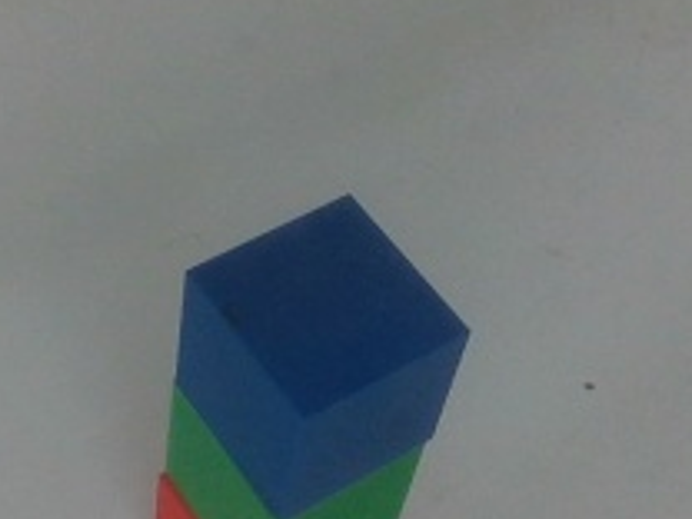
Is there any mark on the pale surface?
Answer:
Yes, there is a small dark speck on the right side.
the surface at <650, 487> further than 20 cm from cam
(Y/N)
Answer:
Y.
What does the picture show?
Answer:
A stack of colored blocks, with blue on top, green below it and a bit of red at the bottom, stands on a plain pale surface.
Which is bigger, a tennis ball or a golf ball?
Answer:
A tennis ball.
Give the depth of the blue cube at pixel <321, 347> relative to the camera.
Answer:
The blue cube at pixel <321, 347> sits about 35.0 cm away.
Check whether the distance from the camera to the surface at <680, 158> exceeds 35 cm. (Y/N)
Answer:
Y.
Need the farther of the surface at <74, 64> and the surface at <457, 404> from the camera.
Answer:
Looks like the surface at <74, 64>.
